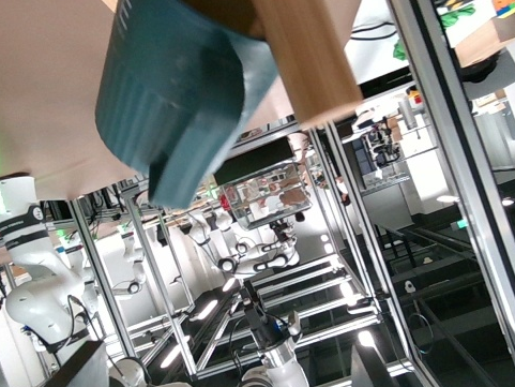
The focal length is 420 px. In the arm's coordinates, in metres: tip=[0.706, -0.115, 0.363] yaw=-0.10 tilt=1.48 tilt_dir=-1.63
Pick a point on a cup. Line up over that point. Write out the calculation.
Cup: at (179, 76)
Going straight down, the gripper lands at: (124, 95)
Gap right in the image ≈ 0.024 m
Gap up in the image ≈ 0.012 m
Image right, in the arm's axes = (cos(yaw), sin(yaw)) = (cos(-0.10), sin(-0.10)) = (0.995, -0.100)
Image up, in the arm's axes = (-sin(yaw), cos(yaw)) = (0.100, 0.995)
Move = gap right · image right + gap up · image up = 0.024 · (0.995, -0.100) + 0.012 · (0.100, 0.995) = (0.025, 0.010) m
New position = tip + move = (0.706, -0.115) + (0.025, 0.010) = (0.731, -0.105) m
Distance to move = √(0.025² + 0.010²) = 0.027 m
Lined up already (within 0.02 m)? 0.027 ≥ 0.02, so no
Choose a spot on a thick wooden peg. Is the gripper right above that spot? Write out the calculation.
Thick wooden peg: at (298, 39)
Going straight down, the gripper lands at: (124, 95)
Gap right in the image ≈ 0.065 m
Gap up in the image ≈ 0.029 m
Image right, in the arm's axes = (cos(yaw), sin(yaw)) = (cos(-0.10), sin(-0.10)) = (0.995, -0.100)
Image up, in the arm's axes = (-sin(yaw), cos(yaw)) = (0.100, 0.995)
Move = gap right · image right + gap up · image up = 0.065 · (0.995, -0.100) + 0.029 · (0.100, 0.995) = (0.068, 0.022) m
New position = tip + move = (0.706, -0.115) + (0.068, 0.022) = (0.774, -0.093) m
Distance to move = √(0.068² + 0.022²) = 0.071 m
Lined up (within 0.02 m)? 0.071 ≥ 0.02, so no
